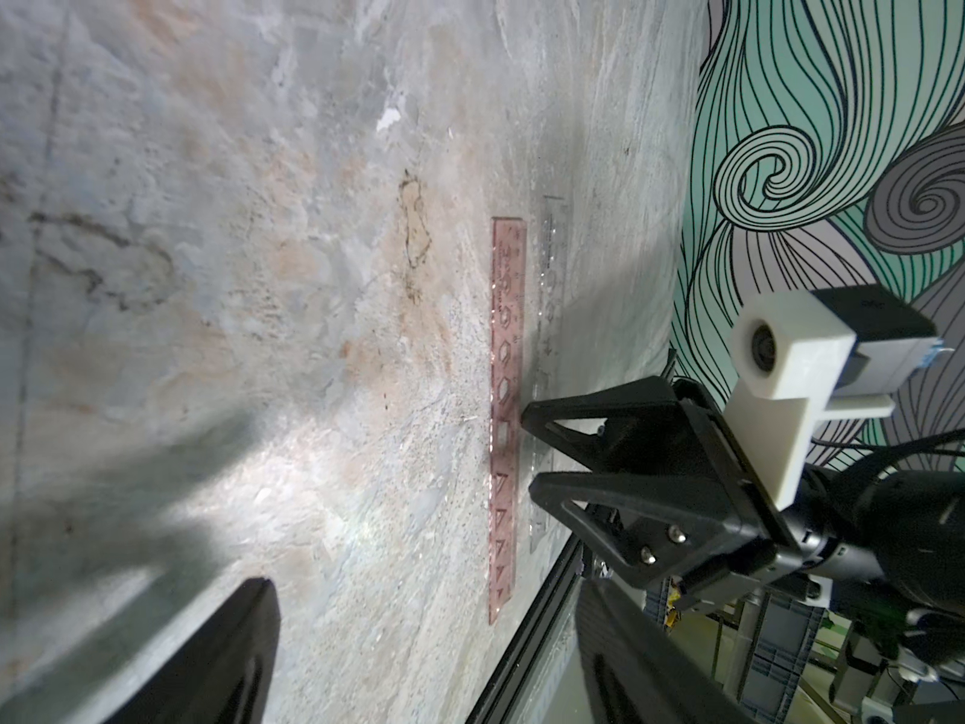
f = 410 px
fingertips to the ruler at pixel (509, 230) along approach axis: 13.4 centimetres
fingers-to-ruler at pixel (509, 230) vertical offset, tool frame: 5.7 centimetres up
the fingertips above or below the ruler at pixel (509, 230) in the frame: below
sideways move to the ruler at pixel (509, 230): 3.9 centimetres right
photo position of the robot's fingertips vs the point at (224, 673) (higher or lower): higher
